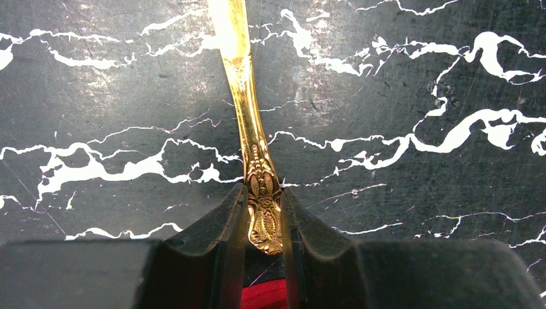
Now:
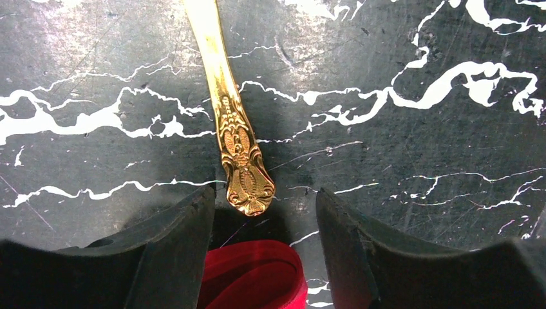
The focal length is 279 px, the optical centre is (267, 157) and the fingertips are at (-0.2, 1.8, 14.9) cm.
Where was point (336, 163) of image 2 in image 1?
[361, 205]
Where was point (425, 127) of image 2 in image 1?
[447, 169]
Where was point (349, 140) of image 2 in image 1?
[373, 182]
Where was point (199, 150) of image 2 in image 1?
[233, 194]
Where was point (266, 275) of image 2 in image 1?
out of view
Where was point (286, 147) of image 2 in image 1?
[314, 190]
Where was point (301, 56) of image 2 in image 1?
[329, 108]
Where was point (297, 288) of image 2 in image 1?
out of view
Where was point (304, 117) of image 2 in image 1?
[331, 162]
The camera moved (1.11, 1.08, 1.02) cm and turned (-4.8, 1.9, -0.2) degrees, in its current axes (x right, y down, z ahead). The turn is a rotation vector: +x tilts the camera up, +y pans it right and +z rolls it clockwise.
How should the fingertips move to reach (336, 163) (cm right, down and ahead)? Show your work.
Same point in image 1: (361, 205)
Lens distortion: small
Without the rotation = (361, 205) rotated by (4.8, -1.9, 0.2) degrees = (350, 181)
Disparity in y = 181 - 163 = 18 px
Pixels from centre = 181 - 157 = 24 px
Depth = (focal length * move down - pixels from centre * move ahead) / disparity = (279 * 1.08 - 24 * 1.02) / 18 = (301.32 - 24.48) / 18 = 276.84 / 18 = 15.4 cm
Right of the camera = (x - centre x) * depth / focal length = (336 - 267) * 15.4 / 279 = 3.8 cm
Down from the camera = (y - centre y) * depth / focal length = (163 - 157) * 15.4 / 279 = 0.3 cm
From the fingertips = (right, down, depth) - fingertips = (3.8, 0.3, 15.4) - (-0.2, 1.8, 14.9) = (4.0, -1.5, 0.5) cm
Would closing now pinch that exact spot? maybe
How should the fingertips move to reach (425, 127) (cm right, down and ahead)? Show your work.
Same point in image 1: (447, 169)
Lens distortion: small
Without the rotation = (447, 169) rotated by (4.8, -1.9, 0.2) degrees = (434, 146)
Disparity in y = 146 - 127 = 19 px
Pixels from centre = 146 - 157 = -11 px
Depth = (focal length * move down - pixels from centre * move ahead) / disparity = (279 * 1.08 - (-11) * 1.02) / 19 = (301.32 - (-11.22)) / 19 = 312.54 / 19 = 16.4 cm
Right of the camera = (x - centre x) * depth / focal length = (425 - 267) * 16.4 / 279 = 9.3 cm
Down from the camera = (y - centre y) * depth / focal length = (127 - 157) * 16.4 / 279 = -1.8 cm
From the fingertips = (right, down, depth) - fingertips = (9.3, -1.8, 16.4) - (-0.2, 1.8, 14.9) = (9.5, -3.6, 1.5) cm
Would closing now pinch that exact spot? no
